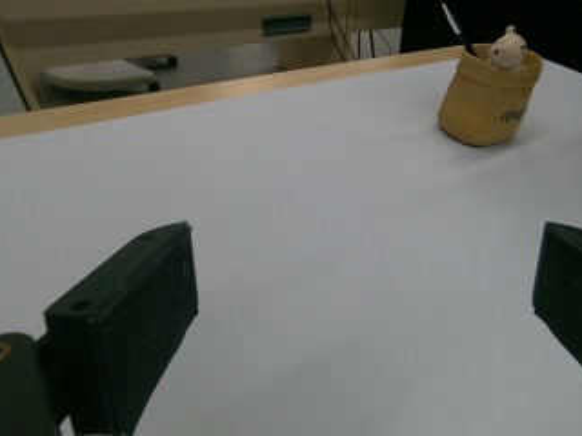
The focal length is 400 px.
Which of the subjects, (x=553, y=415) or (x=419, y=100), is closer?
(x=553, y=415)

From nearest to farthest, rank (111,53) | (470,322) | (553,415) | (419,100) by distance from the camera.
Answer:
(553,415) < (470,322) < (419,100) < (111,53)

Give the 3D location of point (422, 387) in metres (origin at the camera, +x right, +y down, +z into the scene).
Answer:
(0.065, 0.084, 0.189)

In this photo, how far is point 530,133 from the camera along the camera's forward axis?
0.396m

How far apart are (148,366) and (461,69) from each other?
372mm

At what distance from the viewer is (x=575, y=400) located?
7.17 inches

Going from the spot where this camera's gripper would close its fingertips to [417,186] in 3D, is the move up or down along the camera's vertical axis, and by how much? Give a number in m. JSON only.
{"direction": "up", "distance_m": 0.034}

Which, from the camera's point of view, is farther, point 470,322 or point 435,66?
point 435,66

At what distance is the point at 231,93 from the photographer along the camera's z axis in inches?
19.13

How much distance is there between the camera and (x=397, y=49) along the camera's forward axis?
1844 mm

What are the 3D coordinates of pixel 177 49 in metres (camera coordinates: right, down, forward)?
(-0.393, -0.588, 1.410)

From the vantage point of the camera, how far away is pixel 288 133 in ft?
1.246

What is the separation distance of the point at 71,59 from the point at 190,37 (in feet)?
1.238

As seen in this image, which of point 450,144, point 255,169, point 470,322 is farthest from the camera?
point 450,144

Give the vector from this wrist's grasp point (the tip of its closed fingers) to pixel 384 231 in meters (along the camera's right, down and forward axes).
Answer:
(0.048, 0.002, 0.164)

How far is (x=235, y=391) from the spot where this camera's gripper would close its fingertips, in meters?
0.116

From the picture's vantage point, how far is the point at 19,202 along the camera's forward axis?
294mm

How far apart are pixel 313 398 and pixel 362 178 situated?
0.190 m

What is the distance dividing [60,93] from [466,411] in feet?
6.617

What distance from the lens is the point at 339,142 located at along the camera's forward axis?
1.215ft

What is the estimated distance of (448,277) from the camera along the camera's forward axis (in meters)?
0.244

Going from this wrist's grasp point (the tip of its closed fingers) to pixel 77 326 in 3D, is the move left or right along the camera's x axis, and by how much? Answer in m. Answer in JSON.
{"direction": "left", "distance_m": 0.051}

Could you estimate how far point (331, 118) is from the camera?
0.407 meters

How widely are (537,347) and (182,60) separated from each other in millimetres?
2308

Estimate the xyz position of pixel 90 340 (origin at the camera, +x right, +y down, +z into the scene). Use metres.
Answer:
(-0.030, 0.019, 0.062)

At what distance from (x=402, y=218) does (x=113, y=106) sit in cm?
35.3
